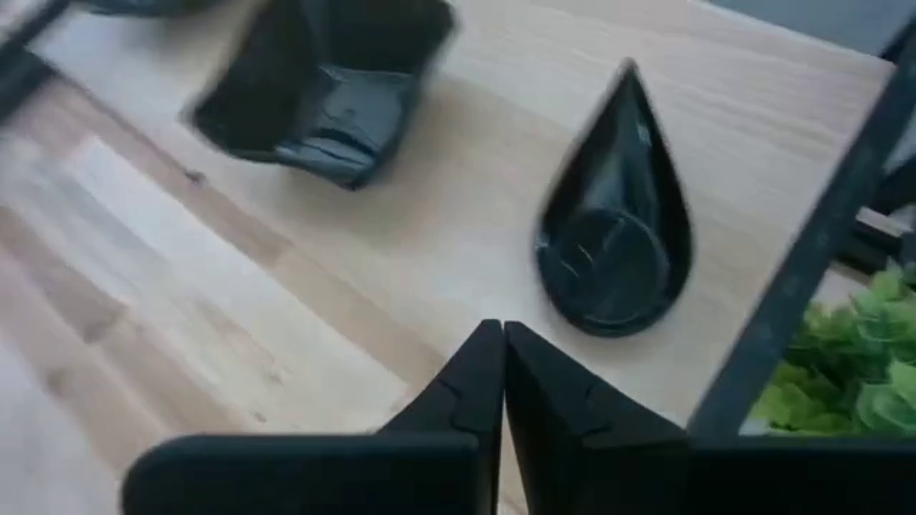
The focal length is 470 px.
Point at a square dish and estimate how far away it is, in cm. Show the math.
Pixel: (322, 77)
Endpoints: (244, 36), (411, 111)
Size in the image = sqrt((411 - 244)^2 + (111 - 36)^2) = 183 px
True size: about 8.0 cm
Distance = focal length * true size / size in the image = 470 * 8.0 / 183 = 20.5 cm
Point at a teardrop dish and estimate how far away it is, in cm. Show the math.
Pixel: (614, 236)
Endpoints: (563, 174), (692, 239)
Size in the image = sqrt((692 - 563)^2 + (239 - 174)^2) = 144 px
True size: about 4.8 cm
Distance = focal length * true size / size in the image = 470 * 4.8 / 144 = 15.7 cm
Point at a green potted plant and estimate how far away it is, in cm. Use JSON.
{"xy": [845, 359], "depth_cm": 18.6}
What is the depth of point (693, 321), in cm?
16.0
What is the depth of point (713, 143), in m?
0.180
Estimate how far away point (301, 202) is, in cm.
20.8
